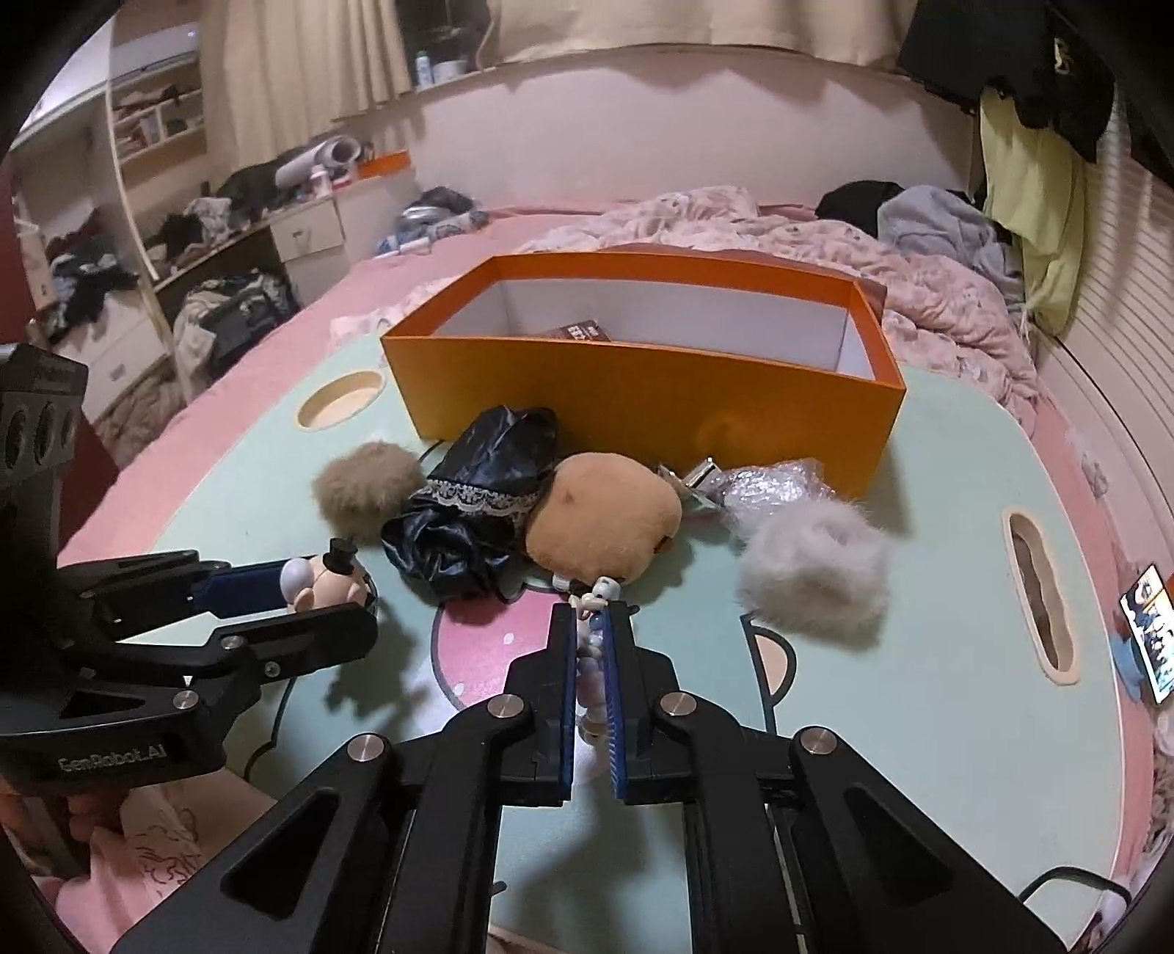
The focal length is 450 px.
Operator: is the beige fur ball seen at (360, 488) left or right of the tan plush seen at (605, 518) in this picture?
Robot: left
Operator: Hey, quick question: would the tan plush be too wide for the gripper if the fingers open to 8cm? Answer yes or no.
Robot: no
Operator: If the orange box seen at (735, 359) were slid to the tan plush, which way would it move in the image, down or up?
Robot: down
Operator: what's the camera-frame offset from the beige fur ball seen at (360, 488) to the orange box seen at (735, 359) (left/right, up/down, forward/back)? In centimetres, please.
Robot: right: 14.9cm, then up: 4.5cm, then back: 2.9cm
